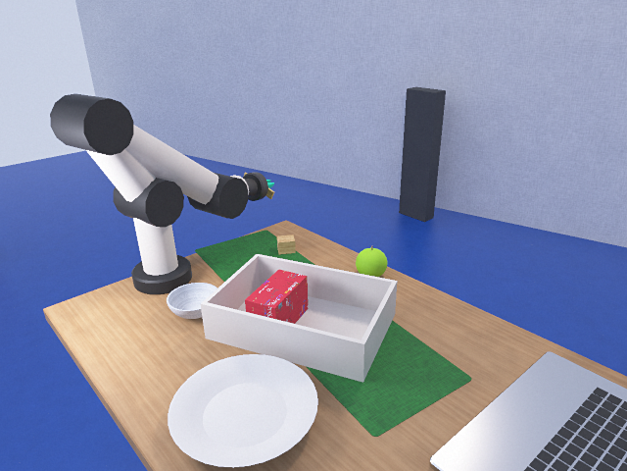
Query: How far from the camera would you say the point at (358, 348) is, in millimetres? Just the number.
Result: 735
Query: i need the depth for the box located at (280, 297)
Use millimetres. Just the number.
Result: 840
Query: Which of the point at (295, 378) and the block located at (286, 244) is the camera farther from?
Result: block located at (286, 244)
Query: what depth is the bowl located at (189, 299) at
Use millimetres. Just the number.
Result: 968
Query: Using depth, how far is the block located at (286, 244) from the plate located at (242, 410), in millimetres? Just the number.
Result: 501
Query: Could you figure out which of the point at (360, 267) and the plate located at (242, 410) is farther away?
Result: point at (360, 267)
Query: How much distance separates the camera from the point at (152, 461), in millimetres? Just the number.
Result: 634
